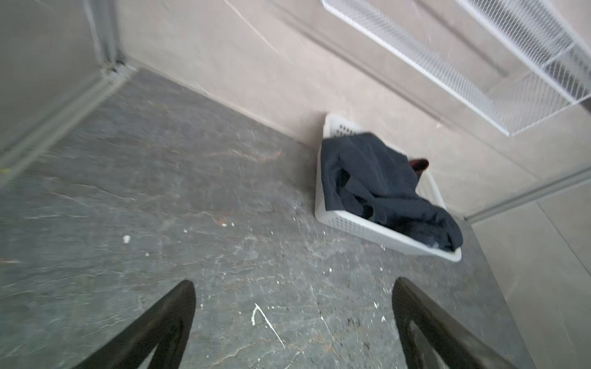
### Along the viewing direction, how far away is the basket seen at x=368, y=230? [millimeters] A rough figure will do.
381

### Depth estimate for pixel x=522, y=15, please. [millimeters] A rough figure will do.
292

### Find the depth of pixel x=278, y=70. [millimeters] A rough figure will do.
462

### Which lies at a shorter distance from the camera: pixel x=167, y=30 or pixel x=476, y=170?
pixel x=167, y=30

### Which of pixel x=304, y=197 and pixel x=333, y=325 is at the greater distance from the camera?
pixel x=304, y=197

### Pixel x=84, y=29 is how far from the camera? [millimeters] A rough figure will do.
382

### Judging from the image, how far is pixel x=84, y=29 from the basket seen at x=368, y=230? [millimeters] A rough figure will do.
629

